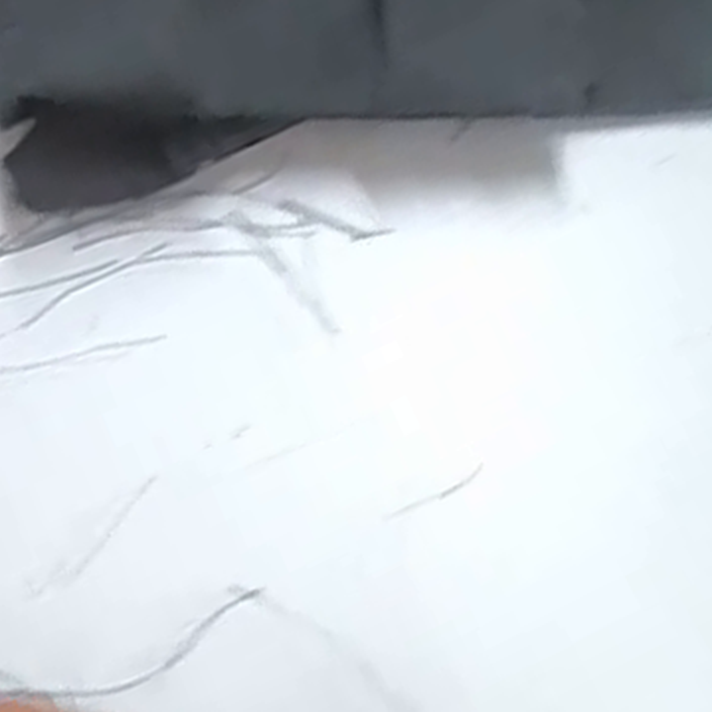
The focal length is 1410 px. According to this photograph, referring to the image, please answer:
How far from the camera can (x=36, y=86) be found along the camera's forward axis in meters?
0.330

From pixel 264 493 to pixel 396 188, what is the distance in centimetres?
8.9

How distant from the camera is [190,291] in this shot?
36.7cm

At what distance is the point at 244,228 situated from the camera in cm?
37.1

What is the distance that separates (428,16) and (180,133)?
68 mm

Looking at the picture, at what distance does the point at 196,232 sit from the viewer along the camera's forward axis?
1.214ft

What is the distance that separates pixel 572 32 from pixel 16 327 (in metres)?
0.162

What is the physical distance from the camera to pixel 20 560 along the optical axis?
34.9 centimetres

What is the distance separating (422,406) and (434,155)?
0.070 metres

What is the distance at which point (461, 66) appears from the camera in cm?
35.0

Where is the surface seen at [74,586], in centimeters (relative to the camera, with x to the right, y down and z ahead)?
(-7.0, 5.7, 34.9)

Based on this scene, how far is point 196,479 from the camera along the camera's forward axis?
0.357m

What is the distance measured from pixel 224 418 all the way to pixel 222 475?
1.5cm

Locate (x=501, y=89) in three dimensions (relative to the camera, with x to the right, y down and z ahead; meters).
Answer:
(0.037, -0.067, 0.356)

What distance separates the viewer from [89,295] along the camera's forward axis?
14.38 inches

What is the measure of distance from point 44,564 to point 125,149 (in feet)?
0.348

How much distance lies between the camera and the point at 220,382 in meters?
0.361

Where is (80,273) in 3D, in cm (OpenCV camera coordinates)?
(-7.3, -2.2, 36.8)
